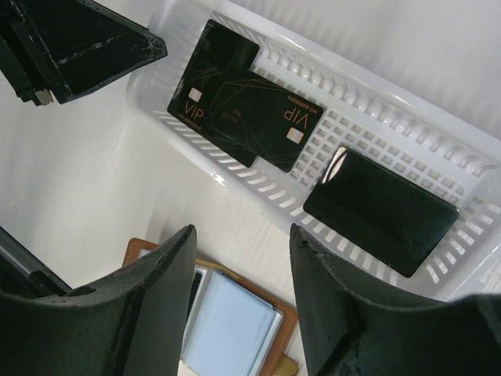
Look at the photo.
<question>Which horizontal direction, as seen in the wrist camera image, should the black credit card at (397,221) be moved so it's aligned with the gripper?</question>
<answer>left</answer>
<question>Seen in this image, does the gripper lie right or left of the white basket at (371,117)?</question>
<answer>left</answer>
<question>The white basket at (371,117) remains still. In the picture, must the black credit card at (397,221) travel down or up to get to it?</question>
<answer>up</answer>
